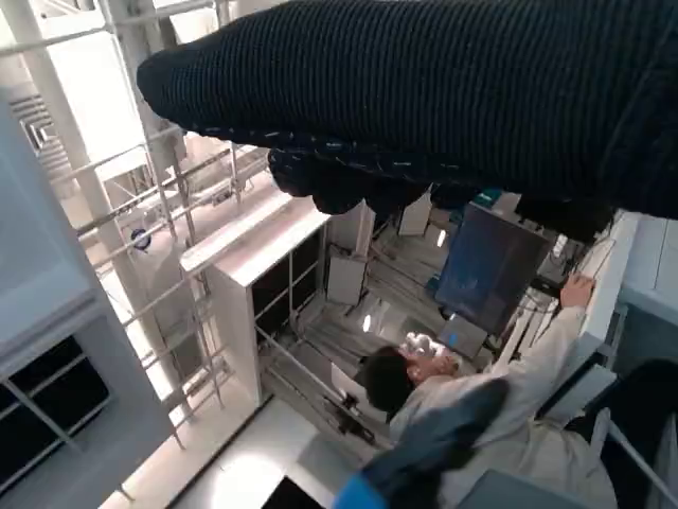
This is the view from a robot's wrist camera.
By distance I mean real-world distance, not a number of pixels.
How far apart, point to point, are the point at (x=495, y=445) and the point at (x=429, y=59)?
115.8 centimeters.
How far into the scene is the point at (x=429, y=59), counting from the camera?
6.4 centimeters.
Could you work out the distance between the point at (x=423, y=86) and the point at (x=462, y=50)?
0.7 centimeters.
